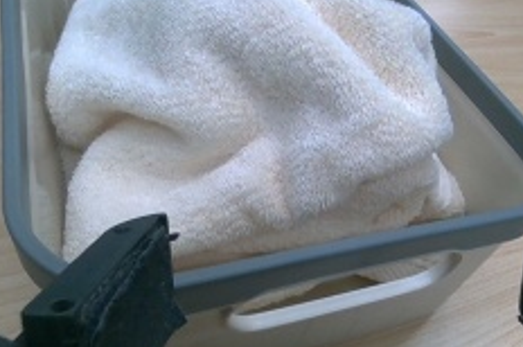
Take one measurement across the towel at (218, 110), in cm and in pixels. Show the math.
Real size ≈ 15.1 cm
Opposite edges: (62, 141), (436, 68)
Size in the image = √((436 − 62)² + (141 − 68)²) = 381 px
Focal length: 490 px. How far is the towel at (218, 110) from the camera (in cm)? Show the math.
Distance = focal length × real size ÷ size in the image = 490 × 15.1 ÷ 381 = 19.4 cm
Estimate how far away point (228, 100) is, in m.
0.18
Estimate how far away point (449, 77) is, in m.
0.24
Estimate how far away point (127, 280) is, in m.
0.08
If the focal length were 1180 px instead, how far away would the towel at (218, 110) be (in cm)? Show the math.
Distance = focal length × real size ÷ size in the image = 1180 × 15.1 ÷ 381 = 46.8 cm
